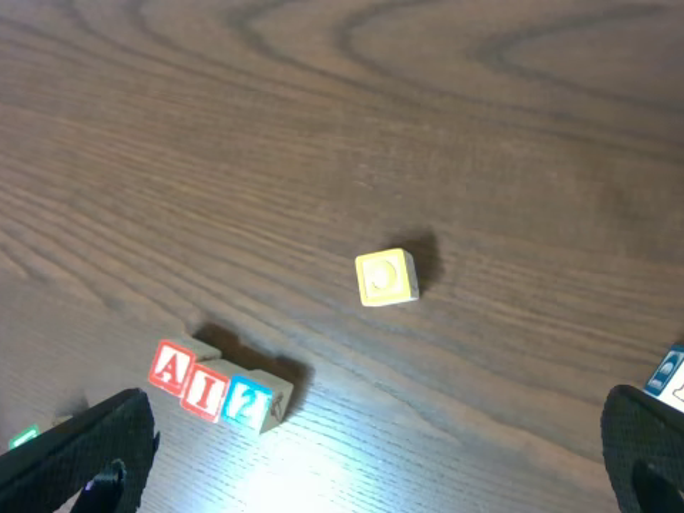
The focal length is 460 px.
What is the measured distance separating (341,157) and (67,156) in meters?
0.253

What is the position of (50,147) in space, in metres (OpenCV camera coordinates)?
(-0.256, -0.096, 0.421)

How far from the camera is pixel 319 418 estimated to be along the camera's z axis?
30.4cm

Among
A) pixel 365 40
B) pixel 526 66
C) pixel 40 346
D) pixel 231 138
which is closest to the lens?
pixel 526 66

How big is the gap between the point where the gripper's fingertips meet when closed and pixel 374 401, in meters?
0.207

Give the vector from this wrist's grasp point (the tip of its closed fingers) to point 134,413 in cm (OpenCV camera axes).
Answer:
(-4.6, -0.4, -0.3)

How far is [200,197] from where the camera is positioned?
0.359 metres

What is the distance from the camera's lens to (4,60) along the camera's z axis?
0.457 metres

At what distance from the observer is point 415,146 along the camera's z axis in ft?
1.002

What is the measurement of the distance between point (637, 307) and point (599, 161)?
88 mm

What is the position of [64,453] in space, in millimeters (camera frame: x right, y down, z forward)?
(-42, 30, 72)

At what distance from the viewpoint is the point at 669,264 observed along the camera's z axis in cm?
24.6

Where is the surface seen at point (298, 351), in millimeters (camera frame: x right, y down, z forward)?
(-29, 64, 315)

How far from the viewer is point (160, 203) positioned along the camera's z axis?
14.63 inches

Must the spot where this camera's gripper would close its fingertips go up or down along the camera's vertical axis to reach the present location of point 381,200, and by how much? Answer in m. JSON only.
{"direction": "up", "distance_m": 0.072}

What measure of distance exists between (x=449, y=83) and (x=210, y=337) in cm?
24.3

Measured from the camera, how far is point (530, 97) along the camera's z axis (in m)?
0.283

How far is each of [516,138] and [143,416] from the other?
263mm

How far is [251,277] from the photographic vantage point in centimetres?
33.5

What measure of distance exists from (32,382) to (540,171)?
1.387 ft

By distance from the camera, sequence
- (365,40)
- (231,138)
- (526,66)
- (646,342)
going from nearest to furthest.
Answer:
(646,342)
(526,66)
(365,40)
(231,138)

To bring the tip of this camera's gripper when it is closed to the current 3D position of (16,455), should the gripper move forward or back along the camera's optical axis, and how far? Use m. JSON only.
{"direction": "back", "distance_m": 0.025}

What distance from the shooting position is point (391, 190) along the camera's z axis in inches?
12.10

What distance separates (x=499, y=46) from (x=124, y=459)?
0.306 meters

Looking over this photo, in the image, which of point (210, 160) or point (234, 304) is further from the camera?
point (210, 160)

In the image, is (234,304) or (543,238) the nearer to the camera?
(543,238)
